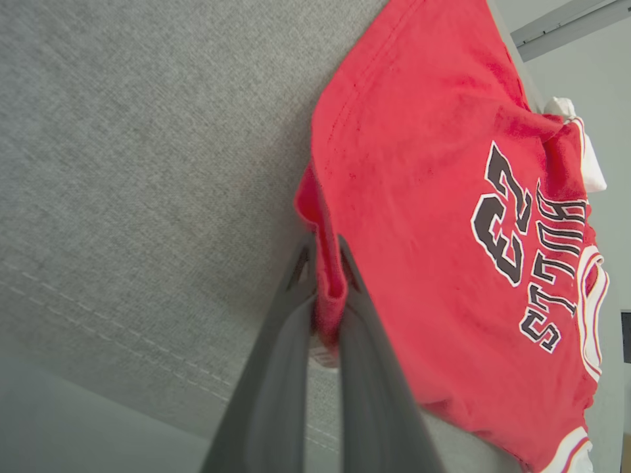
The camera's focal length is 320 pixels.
Along the camera's viewing axis, pixel (620, 175) is 79.1 cm out.
The distance from the camera to pixel (348, 162) comes out to 16.4 cm.
Between pixel (519, 117) and pixel (100, 387), the nearer to the camera turns out to be pixel (100, 387).
Measured from the camera, pixel (447, 419) is 20.9 cm away.
The estimated depth of pixel (190, 265) from the camera is 12.6 cm.
Along the camera's viewing axis, pixel (275, 169) is 14.1 cm out.
The distance of pixel (348, 162) from pixel (100, 387) is about 14.2 cm.
